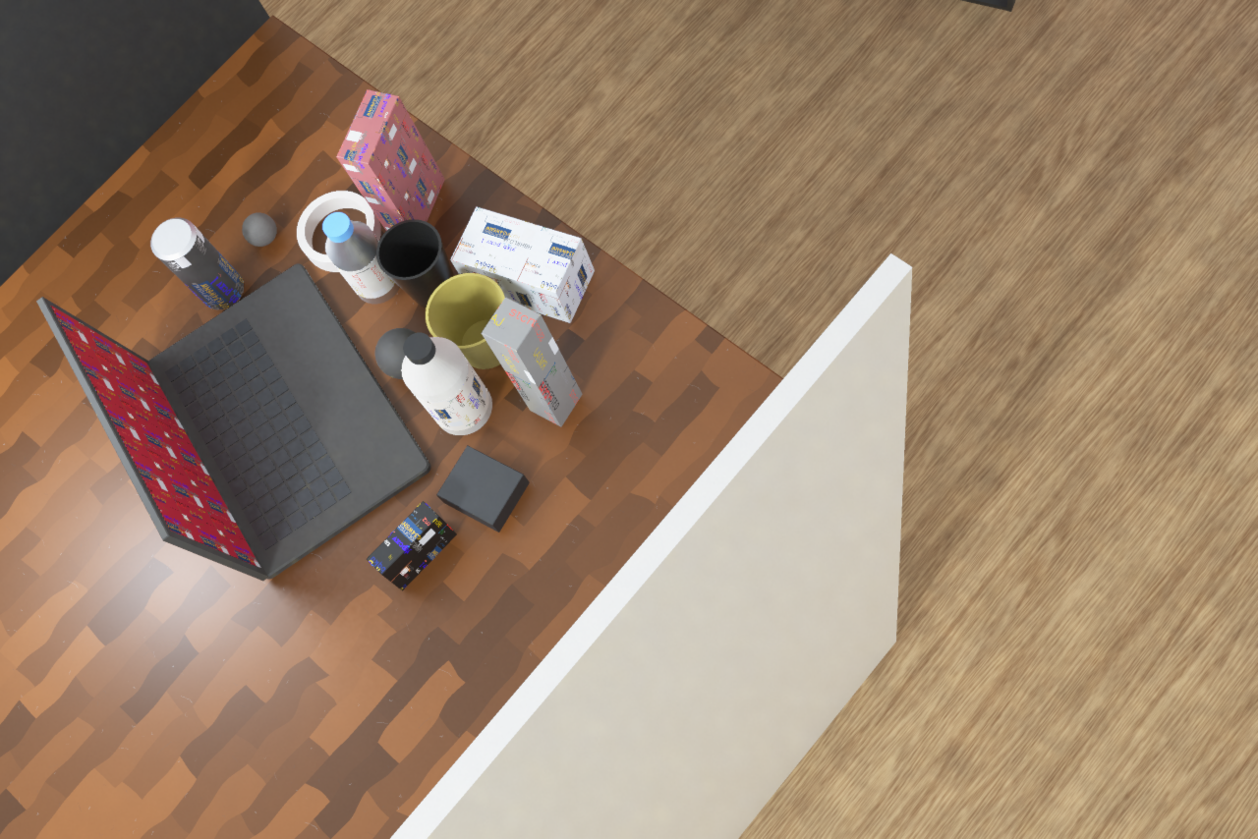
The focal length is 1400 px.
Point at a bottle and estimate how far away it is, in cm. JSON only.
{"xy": [445, 383], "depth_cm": 142.8}
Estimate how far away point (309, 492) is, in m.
1.531
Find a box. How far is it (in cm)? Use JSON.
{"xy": [483, 488], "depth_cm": 148.0}
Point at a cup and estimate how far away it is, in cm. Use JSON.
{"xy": [466, 315], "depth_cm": 156.6}
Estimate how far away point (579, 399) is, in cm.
153.2
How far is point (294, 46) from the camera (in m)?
1.774
